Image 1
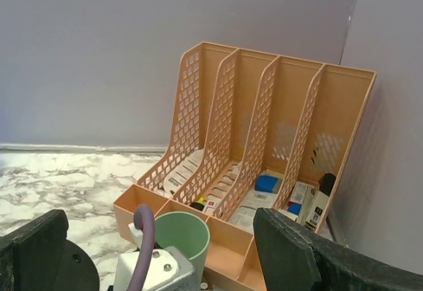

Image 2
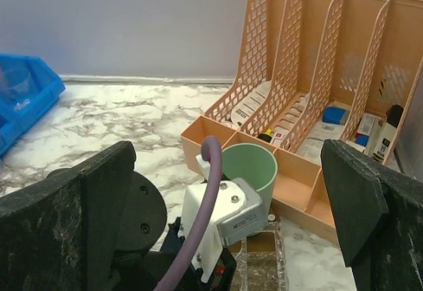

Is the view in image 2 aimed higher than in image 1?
No
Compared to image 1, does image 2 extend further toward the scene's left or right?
Left
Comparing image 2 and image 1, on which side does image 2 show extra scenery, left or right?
Left
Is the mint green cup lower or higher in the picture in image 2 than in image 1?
Higher
